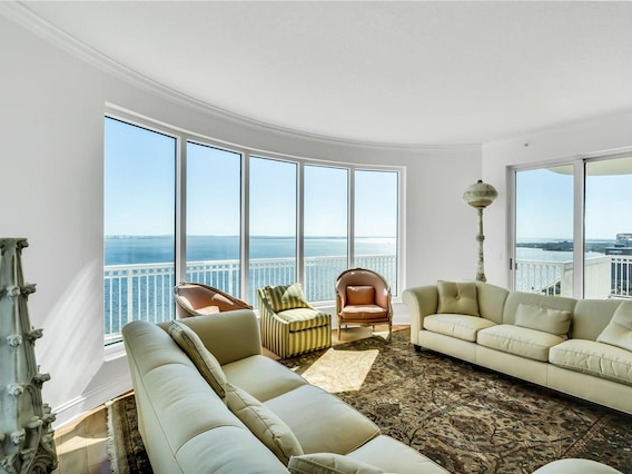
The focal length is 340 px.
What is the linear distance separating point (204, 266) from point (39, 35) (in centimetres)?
291

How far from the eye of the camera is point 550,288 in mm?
4756

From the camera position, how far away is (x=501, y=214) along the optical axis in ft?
17.1

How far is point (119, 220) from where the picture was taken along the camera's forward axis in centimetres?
342

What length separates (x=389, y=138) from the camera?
5268 millimetres

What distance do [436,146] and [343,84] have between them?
302cm

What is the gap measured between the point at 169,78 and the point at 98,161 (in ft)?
3.35

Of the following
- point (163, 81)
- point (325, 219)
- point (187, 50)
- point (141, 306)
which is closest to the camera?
point (187, 50)

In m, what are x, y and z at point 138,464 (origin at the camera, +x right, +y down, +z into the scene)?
(-1.08, 1.39, 2.10)

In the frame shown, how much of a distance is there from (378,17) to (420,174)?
3791 mm

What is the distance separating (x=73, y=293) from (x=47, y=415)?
145cm

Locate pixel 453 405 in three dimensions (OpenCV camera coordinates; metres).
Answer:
(1.16, 1.42, 2.77)

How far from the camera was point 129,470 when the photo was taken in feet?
6.74

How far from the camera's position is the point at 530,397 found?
2.90m

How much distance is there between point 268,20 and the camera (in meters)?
2.29

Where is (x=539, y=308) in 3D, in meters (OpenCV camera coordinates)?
(2.33, 0.75, 3.39)

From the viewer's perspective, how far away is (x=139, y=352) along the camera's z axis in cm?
170

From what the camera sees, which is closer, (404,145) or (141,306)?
(141,306)

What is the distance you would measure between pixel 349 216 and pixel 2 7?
4345 millimetres

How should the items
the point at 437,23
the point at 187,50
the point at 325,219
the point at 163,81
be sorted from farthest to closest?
the point at 325,219, the point at 163,81, the point at 187,50, the point at 437,23

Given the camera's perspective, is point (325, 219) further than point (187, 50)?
Yes

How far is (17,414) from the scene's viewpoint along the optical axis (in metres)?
1.42

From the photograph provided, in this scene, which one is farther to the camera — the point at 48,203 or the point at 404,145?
the point at 404,145
